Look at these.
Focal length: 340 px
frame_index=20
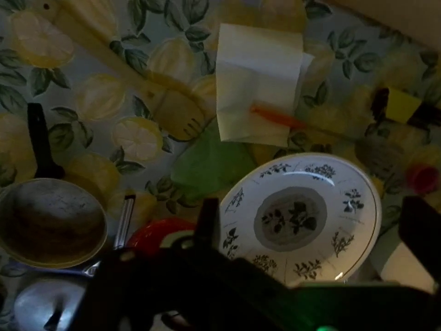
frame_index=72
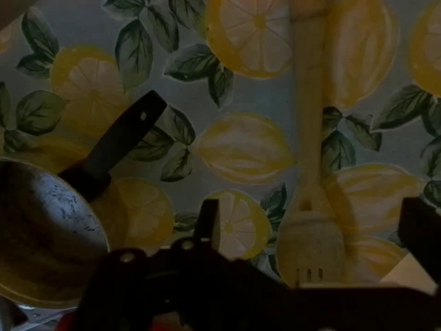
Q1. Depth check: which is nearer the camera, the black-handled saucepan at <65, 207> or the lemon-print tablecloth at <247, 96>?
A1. lemon-print tablecloth

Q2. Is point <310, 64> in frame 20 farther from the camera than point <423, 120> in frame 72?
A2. Yep.

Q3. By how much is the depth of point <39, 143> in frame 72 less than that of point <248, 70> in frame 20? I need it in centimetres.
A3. 18.9

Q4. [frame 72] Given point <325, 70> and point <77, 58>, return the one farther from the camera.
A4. point <77, 58>

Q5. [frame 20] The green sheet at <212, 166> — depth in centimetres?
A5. 58.4

